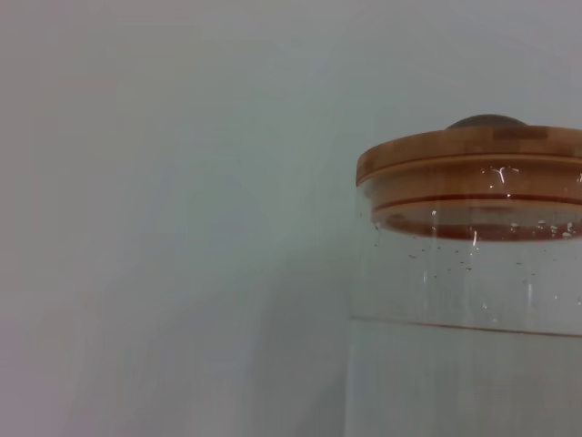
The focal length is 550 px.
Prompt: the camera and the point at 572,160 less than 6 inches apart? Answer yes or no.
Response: No

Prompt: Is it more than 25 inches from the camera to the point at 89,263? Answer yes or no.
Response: No

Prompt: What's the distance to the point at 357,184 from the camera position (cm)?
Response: The point at 357,184 sits about 31.9 centimetres away.

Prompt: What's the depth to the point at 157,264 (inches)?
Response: I'd estimate 15.7 inches.

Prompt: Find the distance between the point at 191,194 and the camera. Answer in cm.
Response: It's roughly 41.2 centimetres from the lens.

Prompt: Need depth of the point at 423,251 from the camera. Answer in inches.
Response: Looks like 10.8 inches.

